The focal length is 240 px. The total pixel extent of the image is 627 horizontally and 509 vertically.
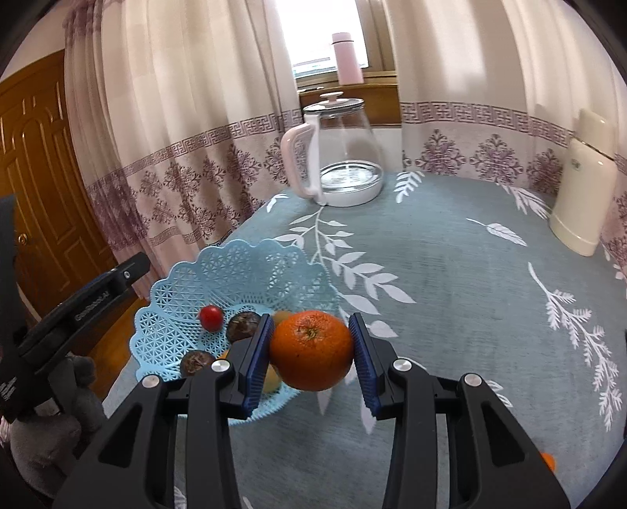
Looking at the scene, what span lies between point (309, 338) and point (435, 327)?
17.7 centimetres

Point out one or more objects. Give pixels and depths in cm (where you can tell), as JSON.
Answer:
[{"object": "pink bottle", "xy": [347, 59], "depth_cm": 45.4}, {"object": "yellowish fruit", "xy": [272, 382], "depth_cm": 17.8}, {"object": "basket", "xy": [243, 266], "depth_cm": 29.1}, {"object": "pink handle", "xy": [289, 158], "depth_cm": 36.4}, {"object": "cream flask", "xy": [584, 184]}]

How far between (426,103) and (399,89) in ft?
0.220

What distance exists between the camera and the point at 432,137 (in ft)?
1.505

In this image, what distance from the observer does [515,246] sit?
0.264 meters

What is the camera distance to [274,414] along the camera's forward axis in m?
0.176

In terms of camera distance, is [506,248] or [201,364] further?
[506,248]

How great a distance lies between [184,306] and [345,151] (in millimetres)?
360

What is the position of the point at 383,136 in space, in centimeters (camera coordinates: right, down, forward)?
(18.5, -31.4, 54.9)

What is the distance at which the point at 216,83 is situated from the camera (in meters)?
0.525

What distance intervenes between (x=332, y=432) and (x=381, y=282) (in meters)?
0.176

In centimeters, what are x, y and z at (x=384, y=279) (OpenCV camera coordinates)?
(8.7, 2.6, 27.9)

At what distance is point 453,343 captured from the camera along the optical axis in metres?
0.195

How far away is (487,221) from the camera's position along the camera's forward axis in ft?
1.049

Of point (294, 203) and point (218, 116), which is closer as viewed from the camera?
point (294, 203)

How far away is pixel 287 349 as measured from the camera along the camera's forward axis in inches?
3.74

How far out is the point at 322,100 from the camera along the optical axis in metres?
0.532

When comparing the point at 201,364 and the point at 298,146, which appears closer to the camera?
the point at 201,364
